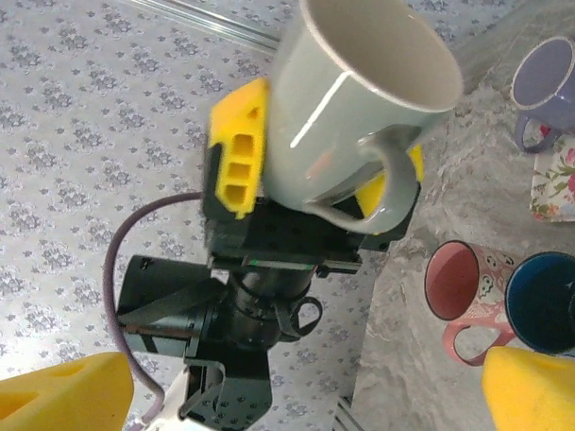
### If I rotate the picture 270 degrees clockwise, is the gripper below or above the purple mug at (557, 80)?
below

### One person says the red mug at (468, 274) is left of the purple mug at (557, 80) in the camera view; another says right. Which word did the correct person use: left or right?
left

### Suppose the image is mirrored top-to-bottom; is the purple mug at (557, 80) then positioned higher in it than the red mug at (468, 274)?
no

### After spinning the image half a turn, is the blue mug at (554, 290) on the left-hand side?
yes

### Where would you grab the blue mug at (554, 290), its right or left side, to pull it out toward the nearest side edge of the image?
right

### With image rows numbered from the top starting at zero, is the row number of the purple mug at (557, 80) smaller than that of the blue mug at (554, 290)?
yes

